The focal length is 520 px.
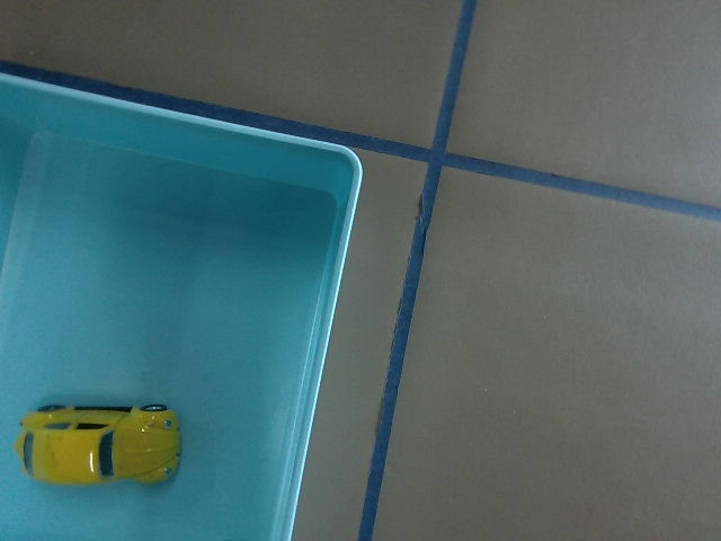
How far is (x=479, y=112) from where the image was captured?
1.253 feet

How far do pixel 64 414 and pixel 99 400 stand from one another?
0.024m

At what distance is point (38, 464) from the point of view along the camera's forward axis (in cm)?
32.7

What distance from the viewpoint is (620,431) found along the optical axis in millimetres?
387

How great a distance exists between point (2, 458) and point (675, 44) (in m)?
0.573

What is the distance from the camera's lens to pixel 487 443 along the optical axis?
383 millimetres

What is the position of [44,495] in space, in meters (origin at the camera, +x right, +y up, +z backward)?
(-0.224, -0.160, -0.366)

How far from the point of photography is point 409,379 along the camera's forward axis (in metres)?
0.380

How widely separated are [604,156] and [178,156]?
0.306 meters

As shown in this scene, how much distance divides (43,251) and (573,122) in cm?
39.3

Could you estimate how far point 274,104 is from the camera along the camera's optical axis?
37.5 cm

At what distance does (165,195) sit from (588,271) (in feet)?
1.025

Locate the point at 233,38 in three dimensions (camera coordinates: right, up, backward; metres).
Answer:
(-0.092, 0.165, -0.374)

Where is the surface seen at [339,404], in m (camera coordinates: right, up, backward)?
(-0.016, -0.098, -0.376)

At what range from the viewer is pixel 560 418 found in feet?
1.264

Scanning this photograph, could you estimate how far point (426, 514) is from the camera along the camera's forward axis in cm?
38.0

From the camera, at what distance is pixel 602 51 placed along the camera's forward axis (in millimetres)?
386

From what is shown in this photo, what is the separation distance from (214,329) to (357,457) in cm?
13.8
